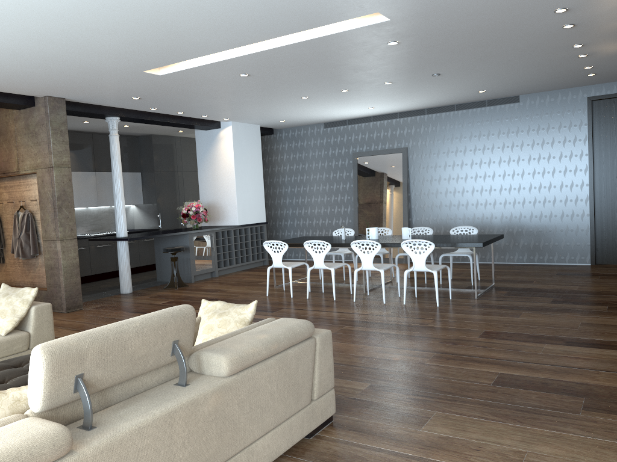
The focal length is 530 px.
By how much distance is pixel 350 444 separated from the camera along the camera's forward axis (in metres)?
3.06

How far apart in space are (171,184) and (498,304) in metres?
8.12

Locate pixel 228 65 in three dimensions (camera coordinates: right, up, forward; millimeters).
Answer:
(-923, 1919, 6178)

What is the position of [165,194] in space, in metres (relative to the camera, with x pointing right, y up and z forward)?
(-3.22, 0.83, 12.03)

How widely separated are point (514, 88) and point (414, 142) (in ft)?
7.35

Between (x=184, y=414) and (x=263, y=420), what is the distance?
59 cm

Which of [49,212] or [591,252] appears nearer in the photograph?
[49,212]

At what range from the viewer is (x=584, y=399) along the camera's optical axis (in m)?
3.50

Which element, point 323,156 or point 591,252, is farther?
point 323,156

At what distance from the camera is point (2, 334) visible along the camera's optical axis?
15.0ft

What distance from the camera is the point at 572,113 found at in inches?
354

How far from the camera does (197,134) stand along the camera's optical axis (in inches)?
434

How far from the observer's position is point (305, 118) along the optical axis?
35.1ft

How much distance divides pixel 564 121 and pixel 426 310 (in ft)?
16.0

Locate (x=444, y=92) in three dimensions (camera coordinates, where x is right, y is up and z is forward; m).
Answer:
(2.24, 2.27, 8.76)

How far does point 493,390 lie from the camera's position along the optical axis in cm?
374

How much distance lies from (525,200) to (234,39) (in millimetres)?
6422

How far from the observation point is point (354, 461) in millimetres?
2861

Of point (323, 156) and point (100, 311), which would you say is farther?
point (323, 156)

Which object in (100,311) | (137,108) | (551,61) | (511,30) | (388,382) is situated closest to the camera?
(388,382)

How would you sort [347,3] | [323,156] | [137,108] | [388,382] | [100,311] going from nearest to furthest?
[388,382] < [347,3] < [100,311] < [137,108] < [323,156]

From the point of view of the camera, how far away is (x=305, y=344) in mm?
3091

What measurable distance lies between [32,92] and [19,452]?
6510mm
